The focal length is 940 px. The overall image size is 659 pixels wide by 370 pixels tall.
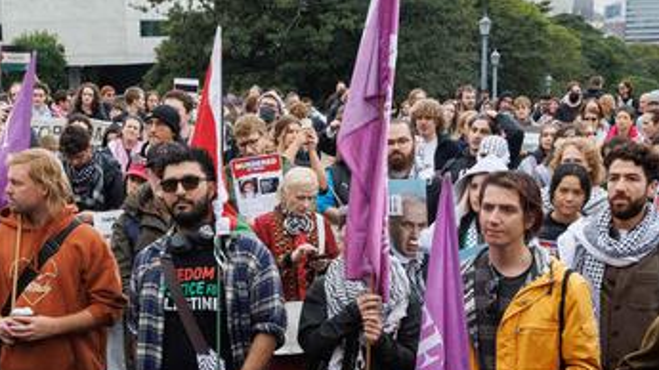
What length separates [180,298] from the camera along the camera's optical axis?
3954 mm

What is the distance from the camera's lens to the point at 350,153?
12.4ft

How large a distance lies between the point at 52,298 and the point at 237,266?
2.92ft

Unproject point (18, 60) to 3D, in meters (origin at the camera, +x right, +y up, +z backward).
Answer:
(-4.15, 1.67, -12.56)

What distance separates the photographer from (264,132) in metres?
7.40

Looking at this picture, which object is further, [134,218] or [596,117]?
[596,117]

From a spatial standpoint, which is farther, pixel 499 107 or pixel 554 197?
pixel 499 107

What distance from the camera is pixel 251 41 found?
36573mm

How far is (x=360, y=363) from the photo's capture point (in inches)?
155

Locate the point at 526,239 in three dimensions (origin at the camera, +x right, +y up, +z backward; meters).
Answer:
(0.81, -0.22, -3.87)

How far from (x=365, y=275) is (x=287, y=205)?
5.09 ft

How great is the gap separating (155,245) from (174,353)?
0.48 meters

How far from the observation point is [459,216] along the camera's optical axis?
5674mm

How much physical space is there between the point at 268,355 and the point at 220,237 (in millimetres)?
545

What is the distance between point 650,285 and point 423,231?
120cm

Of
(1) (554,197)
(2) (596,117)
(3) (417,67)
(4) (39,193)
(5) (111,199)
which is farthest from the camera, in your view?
(3) (417,67)

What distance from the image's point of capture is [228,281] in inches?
157

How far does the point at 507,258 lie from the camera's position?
375 cm

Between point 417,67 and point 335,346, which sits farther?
point 417,67

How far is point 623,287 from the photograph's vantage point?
173 inches

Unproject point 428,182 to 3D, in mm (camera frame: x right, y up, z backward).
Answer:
(750, 20, -7129)

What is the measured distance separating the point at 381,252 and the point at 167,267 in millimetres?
921

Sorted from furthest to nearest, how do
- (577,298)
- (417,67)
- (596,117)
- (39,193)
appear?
(417,67)
(596,117)
(39,193)
(577,298)
